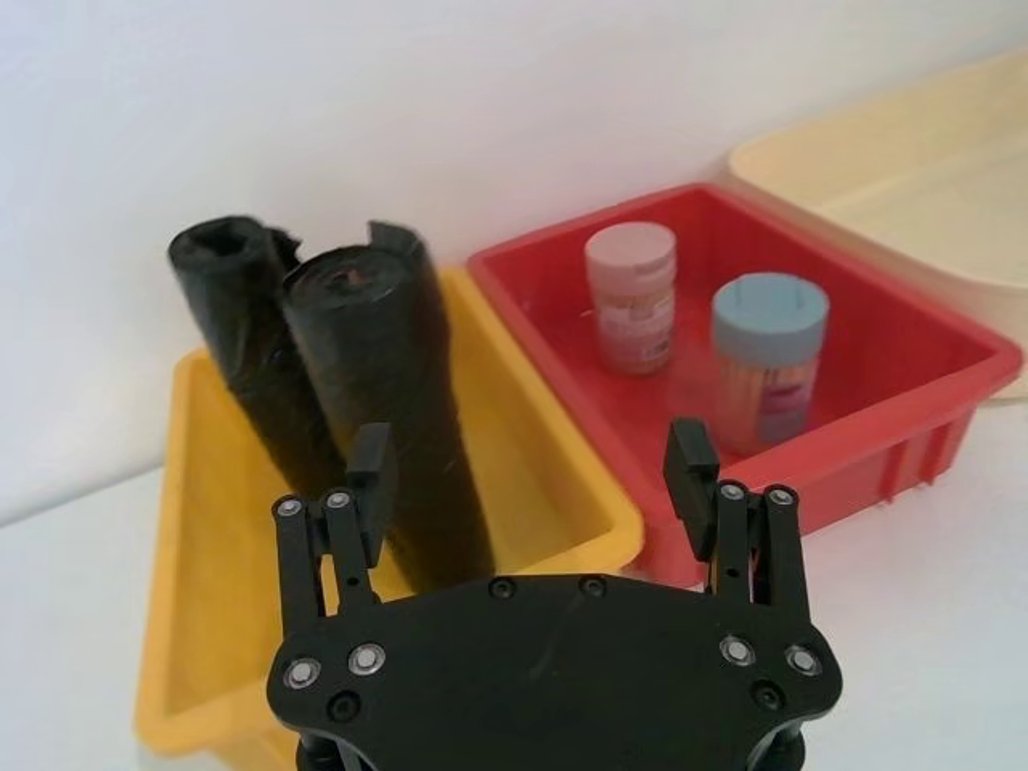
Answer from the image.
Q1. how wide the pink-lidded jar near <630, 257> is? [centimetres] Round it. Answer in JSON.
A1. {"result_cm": 5}

